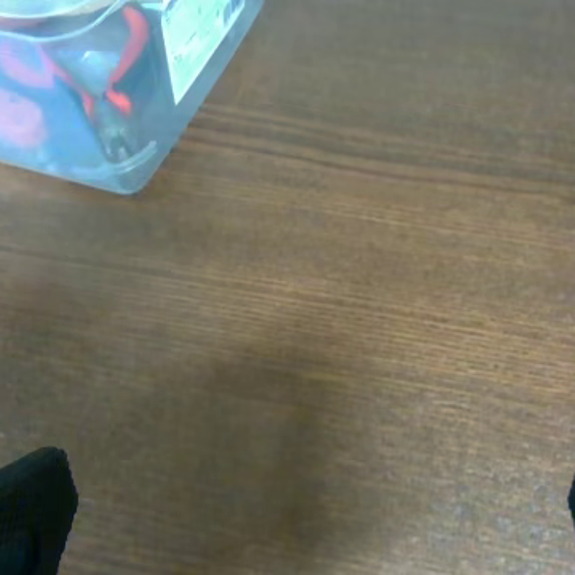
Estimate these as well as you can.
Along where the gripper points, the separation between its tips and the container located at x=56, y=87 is 13.3 centimeters.
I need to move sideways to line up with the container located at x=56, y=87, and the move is 9.9 centimeters left.
